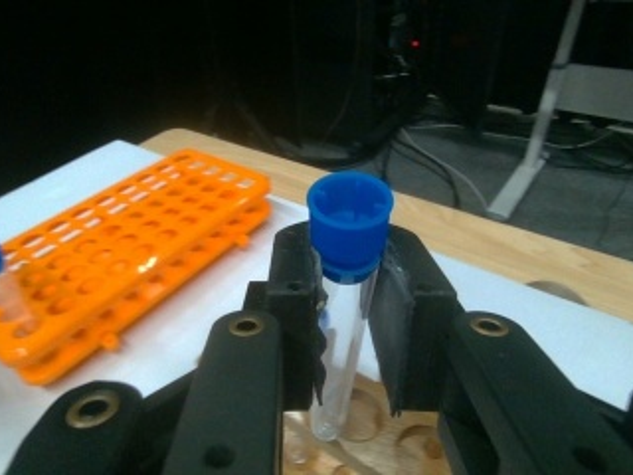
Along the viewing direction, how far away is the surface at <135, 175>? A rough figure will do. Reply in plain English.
The distance between the lens and the surface at <135, 175> is 16 inches.
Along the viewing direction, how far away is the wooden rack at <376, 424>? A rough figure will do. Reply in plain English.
The distance between the lens and the wooden rack at <376, 424> is 7 inches.
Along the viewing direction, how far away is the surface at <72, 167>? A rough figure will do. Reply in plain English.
The distance between the lens and the surface at <72, 167> is 21 inches.
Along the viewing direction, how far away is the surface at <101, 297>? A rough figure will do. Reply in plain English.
The distance between the lens and the surface at <101, 297> is 11 inches.
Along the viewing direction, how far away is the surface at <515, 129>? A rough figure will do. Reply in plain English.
The distance between the lens and the surface at <515, 129> is 75 inches.
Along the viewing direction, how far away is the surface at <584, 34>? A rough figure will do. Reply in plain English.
The distance between the lens and the surface at <584, 34> is 63 inches.
